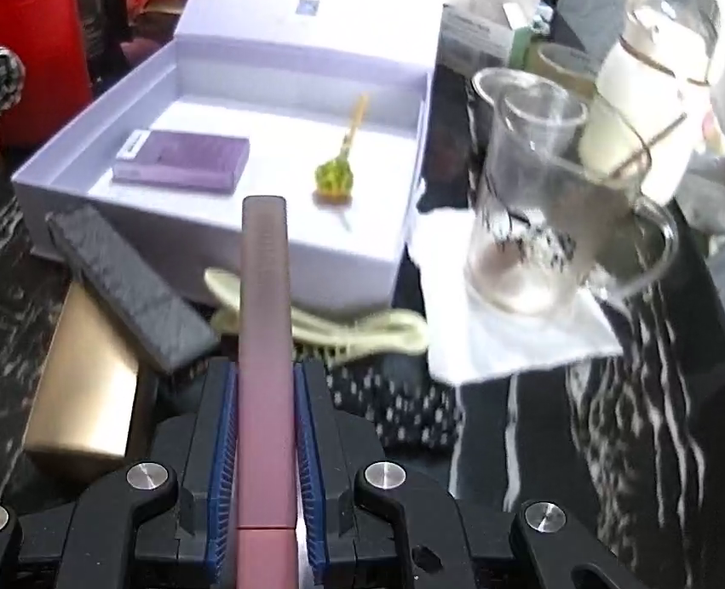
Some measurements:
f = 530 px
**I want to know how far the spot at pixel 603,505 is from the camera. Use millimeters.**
224

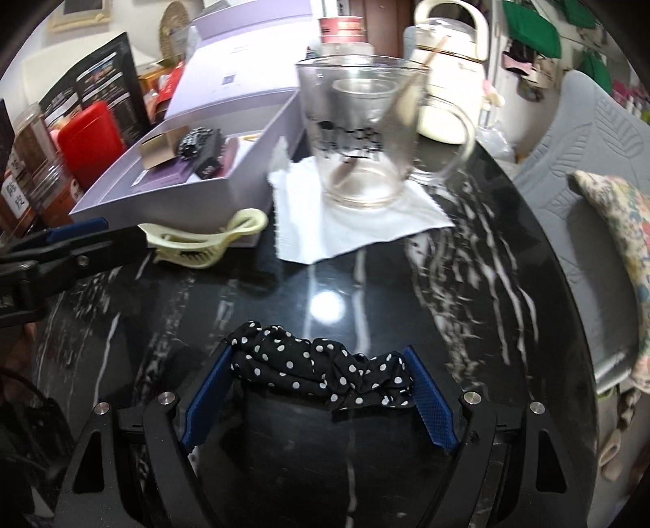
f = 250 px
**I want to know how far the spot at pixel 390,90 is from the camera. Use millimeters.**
100

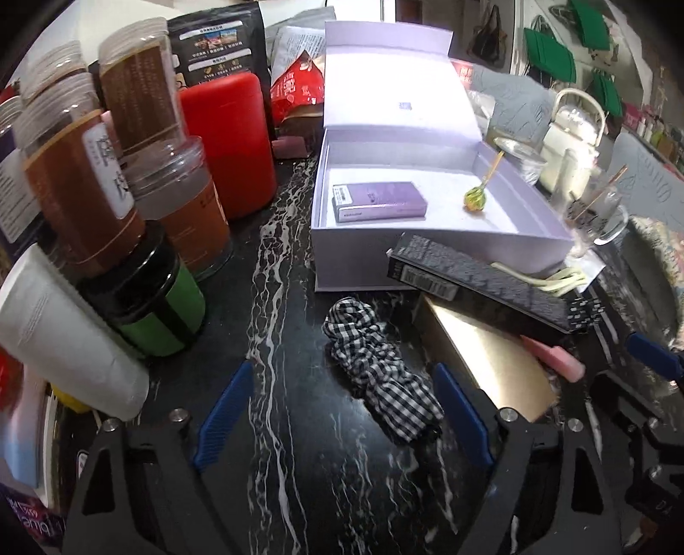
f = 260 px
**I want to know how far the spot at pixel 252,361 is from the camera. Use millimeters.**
164

